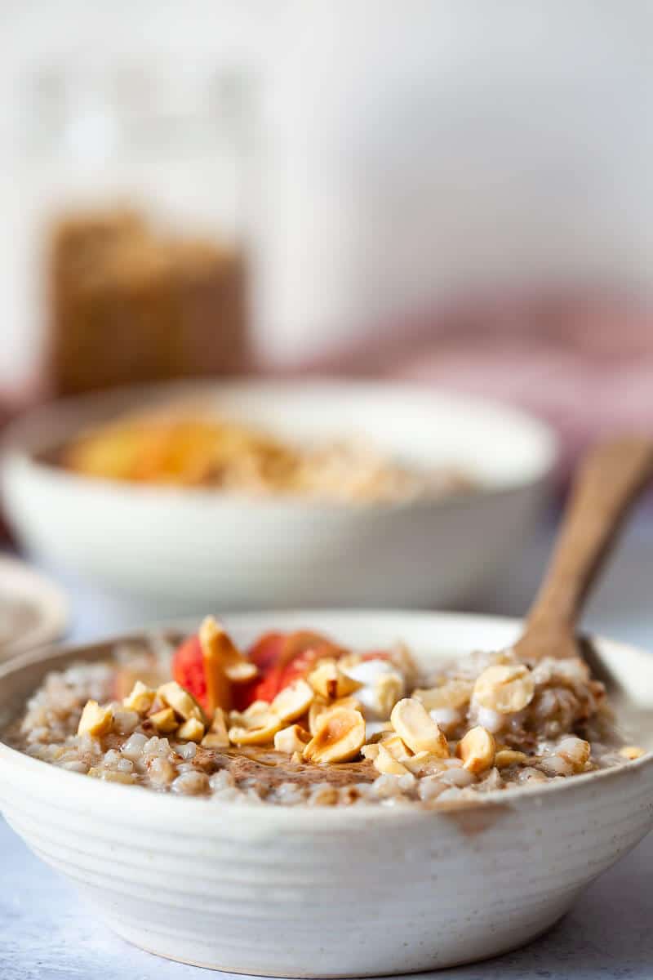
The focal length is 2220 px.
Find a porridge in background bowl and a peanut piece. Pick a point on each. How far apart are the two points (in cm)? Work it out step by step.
Porridge in background bowl: at (249, 460), depth ≈ 68.5 cm
Peanut piece: at (337, 736), depth ≈ 42.8 cm
Offset across the image ≈ 6.2 cm
Depth offset = 68.5 - 42.8 = 25.7 cm
Distance = sqrt(offset across the image^2 + depth offset^2) = sqrt(6.2^2 + 25.7^2) = 26.4 cm
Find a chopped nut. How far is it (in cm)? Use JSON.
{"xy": [221, 665], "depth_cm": 46.1}
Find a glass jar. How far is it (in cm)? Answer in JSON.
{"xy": [134, 222], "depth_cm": 91.2}
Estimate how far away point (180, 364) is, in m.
0.892
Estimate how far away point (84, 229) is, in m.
0.889
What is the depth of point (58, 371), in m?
0.870
